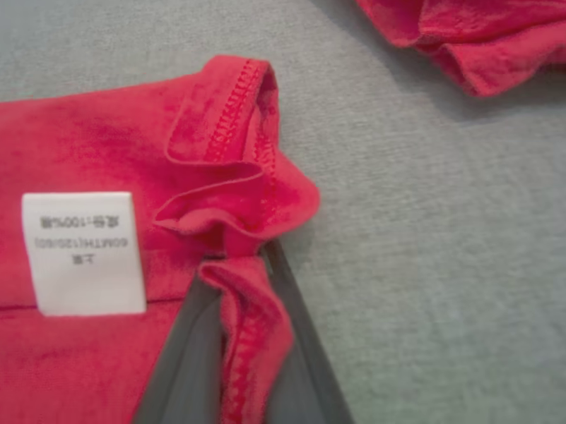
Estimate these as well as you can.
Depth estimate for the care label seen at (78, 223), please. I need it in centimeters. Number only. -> 7.6
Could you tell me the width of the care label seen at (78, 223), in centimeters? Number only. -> 2.6
